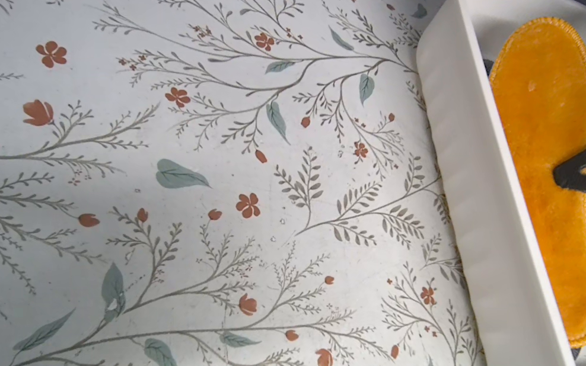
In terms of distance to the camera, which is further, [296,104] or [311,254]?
[296,104]

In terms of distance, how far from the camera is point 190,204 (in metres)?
0.239

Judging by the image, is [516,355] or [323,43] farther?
[323,43]

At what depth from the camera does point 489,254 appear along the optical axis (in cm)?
27.2

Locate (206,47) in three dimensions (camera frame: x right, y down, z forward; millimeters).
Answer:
(-62, -88, 298)

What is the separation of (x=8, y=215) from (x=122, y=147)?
2.72 inches

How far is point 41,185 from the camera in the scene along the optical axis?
21.0cm

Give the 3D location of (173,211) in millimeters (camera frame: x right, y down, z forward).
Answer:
(-70, 17, 233)

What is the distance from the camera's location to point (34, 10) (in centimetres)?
25.5

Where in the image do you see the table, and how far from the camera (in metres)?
(79,260), 0.200 metres

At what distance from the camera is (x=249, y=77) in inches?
11.95

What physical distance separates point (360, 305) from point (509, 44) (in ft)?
0.758

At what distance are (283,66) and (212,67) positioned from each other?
0.190ft

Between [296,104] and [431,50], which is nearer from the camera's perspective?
[296,104]

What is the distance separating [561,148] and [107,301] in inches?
12.47

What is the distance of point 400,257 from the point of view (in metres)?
0.288

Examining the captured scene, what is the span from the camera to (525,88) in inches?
12.84

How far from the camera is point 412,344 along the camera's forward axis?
26.0cm
